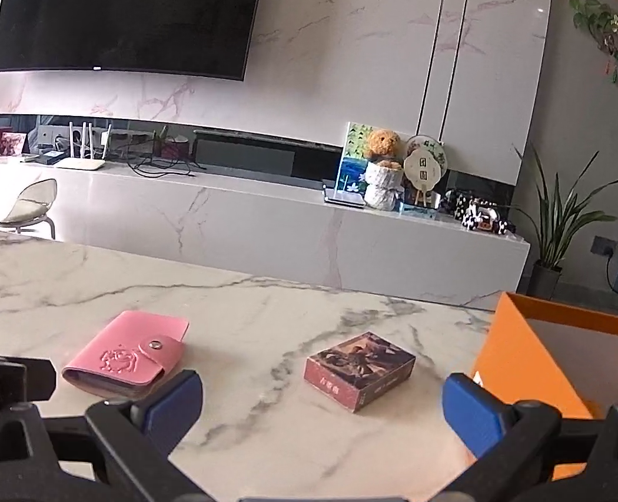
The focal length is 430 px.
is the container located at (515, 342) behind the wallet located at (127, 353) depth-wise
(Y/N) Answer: N.
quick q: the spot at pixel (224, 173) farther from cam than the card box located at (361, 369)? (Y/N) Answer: Y.
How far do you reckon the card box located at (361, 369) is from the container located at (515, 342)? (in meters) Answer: Close to 0.130 meters.
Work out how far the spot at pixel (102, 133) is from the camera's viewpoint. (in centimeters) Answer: About 164.9 centimeters from the camera.
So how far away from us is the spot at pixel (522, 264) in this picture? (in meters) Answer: 1.579 meters, roughly.
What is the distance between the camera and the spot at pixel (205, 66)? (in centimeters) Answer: It's roughly 149.8 centimeters from the lens.
